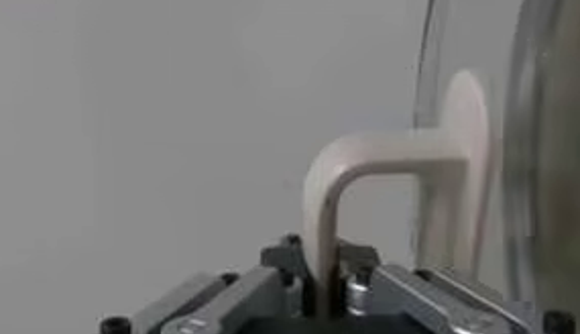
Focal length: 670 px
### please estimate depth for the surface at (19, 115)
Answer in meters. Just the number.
0.519

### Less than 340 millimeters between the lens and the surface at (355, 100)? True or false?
false

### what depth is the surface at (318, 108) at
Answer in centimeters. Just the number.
51.5

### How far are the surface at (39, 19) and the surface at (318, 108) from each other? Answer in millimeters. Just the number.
223

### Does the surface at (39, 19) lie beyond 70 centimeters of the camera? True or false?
false

